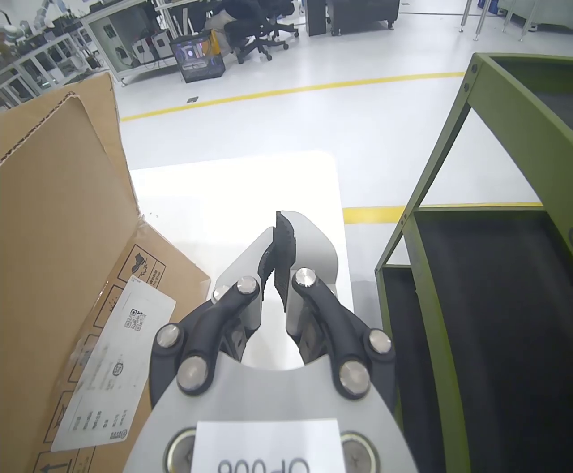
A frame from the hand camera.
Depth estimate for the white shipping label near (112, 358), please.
168 millimetres.
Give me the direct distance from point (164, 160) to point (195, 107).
783 millimetres.
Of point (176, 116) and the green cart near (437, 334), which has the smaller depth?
The green cart near (437, 334).
